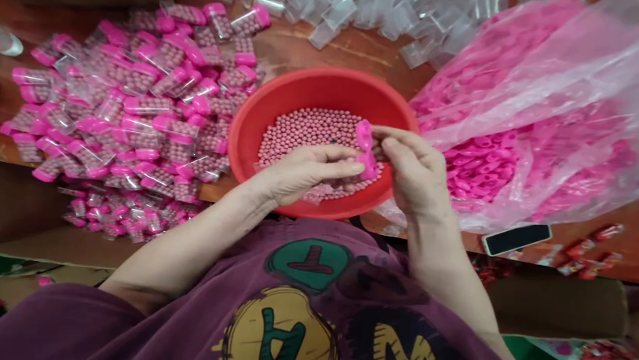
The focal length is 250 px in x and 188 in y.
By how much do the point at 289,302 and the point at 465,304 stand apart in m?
0.22

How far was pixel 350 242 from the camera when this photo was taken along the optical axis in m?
0.28

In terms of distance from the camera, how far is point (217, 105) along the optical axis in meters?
0.46

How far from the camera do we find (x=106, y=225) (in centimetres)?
69.9

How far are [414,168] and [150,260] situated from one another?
30.1 cm

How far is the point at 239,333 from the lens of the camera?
119 millimetres

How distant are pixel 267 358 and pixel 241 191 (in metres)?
0.19

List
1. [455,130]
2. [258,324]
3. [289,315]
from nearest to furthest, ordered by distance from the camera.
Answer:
1. [258,324]
2. [289,315]
3. [455,130]

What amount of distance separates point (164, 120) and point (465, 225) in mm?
665

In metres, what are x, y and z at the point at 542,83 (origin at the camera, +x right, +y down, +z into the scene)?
(0.323, -0.181, 0.442)

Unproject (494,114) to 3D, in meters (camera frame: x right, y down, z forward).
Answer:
(0.272, -0.131, 0.455)

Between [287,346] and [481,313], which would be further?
[481,313]

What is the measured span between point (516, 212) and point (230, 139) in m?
0.58

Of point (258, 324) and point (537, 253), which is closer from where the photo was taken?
point (258, 324)

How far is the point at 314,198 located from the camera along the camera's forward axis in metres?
0.53

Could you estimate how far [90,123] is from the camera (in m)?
0.41

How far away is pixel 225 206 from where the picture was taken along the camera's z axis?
0.841 ft

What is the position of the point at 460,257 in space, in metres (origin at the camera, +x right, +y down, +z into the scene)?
(0.156, 0.117, 0.279)

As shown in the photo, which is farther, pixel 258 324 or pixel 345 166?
pixel 345 166

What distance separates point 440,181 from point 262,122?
14.11 inches

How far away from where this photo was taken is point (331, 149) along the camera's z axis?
294 mm

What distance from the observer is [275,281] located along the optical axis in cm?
16.9

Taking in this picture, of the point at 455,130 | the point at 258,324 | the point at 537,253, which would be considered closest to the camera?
the point at 258,324
